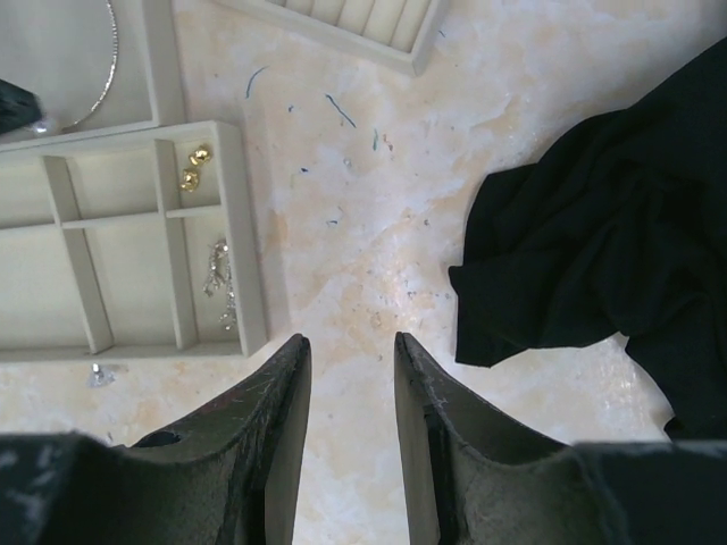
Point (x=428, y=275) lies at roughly 28.0 centimeters from the camera.
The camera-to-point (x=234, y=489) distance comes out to 5.8 centimeters.
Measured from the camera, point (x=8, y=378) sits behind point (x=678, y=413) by 11.5 centimeters.
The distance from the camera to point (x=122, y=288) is 31.7 centimeters.
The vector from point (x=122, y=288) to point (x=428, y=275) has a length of 19.7 centimeters.
